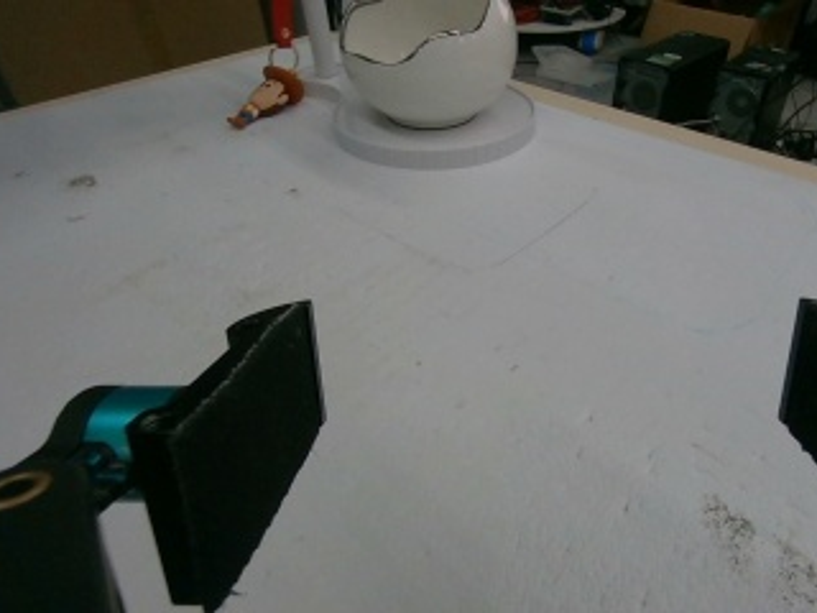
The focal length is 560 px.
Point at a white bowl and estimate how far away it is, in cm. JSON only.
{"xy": [427, 47], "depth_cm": 36.2}
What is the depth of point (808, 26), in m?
2.273
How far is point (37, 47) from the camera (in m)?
1.384
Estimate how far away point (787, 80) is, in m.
1.546
